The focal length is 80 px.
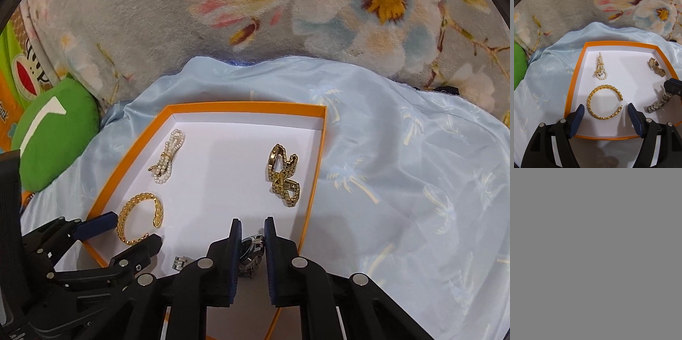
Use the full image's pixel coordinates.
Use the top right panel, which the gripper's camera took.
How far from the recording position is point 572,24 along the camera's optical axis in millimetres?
214

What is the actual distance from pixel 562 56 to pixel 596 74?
135 mm

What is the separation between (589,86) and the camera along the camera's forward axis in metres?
0.149

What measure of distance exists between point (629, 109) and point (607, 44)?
0.532 ft

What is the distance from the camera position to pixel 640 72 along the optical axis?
15.2 cm

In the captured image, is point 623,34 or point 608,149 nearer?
point 608,149

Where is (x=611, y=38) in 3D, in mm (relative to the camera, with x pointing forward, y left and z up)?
(193, -35, 124)

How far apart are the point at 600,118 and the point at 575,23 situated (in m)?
0.296

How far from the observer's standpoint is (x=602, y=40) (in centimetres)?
20.0

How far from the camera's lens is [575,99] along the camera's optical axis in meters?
0.134

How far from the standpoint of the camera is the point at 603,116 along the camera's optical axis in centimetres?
11.6

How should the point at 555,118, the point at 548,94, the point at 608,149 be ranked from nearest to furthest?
the point at 608,149, the point at 555,118, the point at 548,94

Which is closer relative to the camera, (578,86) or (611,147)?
(611,147)

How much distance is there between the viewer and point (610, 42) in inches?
7.08

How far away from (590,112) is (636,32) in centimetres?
24.8

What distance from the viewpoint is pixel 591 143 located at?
92 millimetres

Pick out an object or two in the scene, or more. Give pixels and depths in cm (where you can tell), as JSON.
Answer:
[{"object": "grey floral blanket", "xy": [605, 15], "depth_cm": 19.2}, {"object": "orange tray", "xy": [573, 77], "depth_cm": 13.5}, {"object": "gold watch", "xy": [656, 67], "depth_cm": 14.1}, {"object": "gold open bangle", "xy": [604, 102]}, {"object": "blue cloth", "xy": [541, 90], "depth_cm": 15.4}, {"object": "pearl bracelet", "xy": [601, 69]}]

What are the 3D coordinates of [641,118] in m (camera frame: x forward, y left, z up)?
(0.073, -0.047, -0.039)
